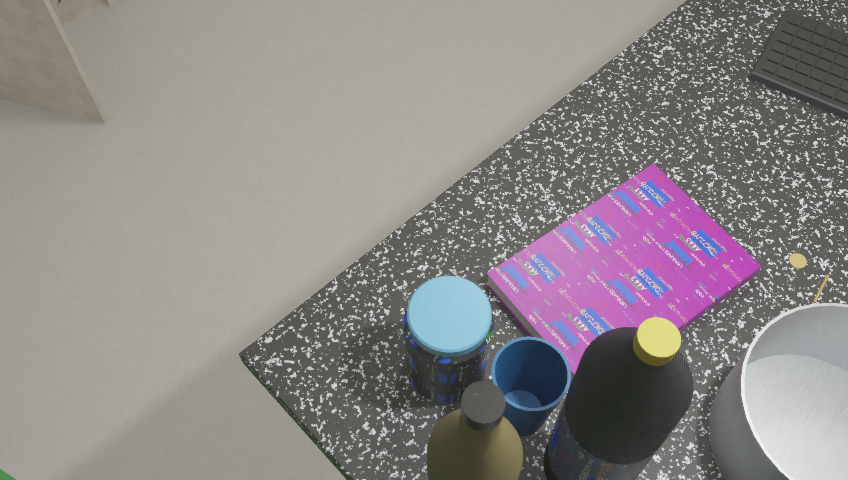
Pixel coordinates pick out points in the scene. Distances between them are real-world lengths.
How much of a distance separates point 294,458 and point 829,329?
1107 millimetres

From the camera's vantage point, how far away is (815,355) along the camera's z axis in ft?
3.039

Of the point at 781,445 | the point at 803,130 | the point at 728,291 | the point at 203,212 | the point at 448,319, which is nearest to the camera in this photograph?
the point at 448,319

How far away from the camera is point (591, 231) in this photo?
98.6cm

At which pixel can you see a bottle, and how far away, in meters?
[620,404], 0.646 meters

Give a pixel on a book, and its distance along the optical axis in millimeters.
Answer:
(622, 267), 962 millimeters

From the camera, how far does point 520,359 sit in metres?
0.860

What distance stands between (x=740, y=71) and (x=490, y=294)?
46.5cm

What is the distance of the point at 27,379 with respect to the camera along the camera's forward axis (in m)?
1.788

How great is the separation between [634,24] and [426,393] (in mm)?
1653

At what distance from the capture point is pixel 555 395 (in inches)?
33.53

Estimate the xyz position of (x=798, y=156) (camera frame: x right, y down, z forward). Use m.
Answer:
(0.455, -0.101, 1.069)

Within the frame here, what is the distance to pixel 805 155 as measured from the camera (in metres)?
1.070

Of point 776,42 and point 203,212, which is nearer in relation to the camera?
point 776,42

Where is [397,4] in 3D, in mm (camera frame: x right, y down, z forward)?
(-70, -620, 2318)

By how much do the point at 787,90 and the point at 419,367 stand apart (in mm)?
617

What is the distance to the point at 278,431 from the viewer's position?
1.733 meters

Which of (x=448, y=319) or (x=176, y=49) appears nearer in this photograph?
(x=448, y=319)

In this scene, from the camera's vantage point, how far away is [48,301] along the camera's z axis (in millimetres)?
1877
